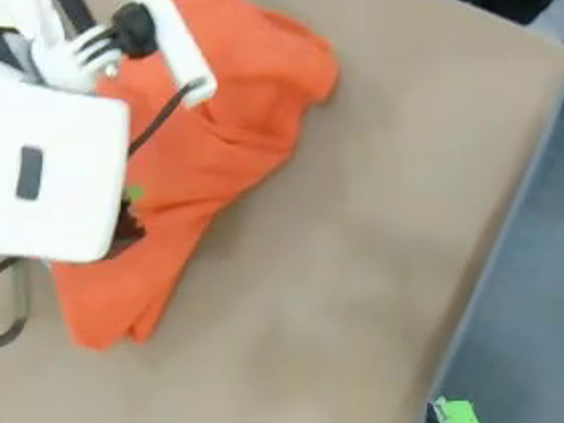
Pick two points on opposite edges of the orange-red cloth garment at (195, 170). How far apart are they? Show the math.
Physical span ~ 27.1 cm
Edges: (146, 338), (245, 1)
Span in the image = sqrt((245 - 146)**2 + (338 - 1)**2) = 351 px
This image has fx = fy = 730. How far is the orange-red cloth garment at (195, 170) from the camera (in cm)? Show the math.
Depth = focal length * physical span / span in the image = 730 * 27.1 / 351 = 56.4 cm
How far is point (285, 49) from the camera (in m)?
0.536
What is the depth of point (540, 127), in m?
0.557
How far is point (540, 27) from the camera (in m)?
1.447
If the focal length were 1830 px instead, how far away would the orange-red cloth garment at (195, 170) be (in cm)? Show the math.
Depth = focal length * physical span / span in the image = 1830 * 27.1 / 351 = 141.3 cm
